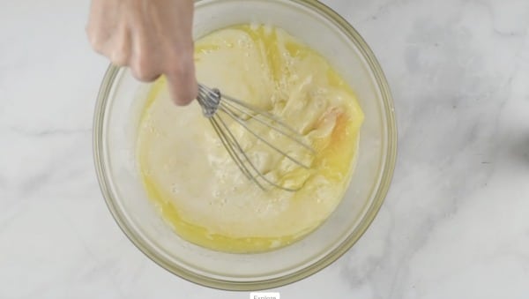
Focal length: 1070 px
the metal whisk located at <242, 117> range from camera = 80.2 centimetres.
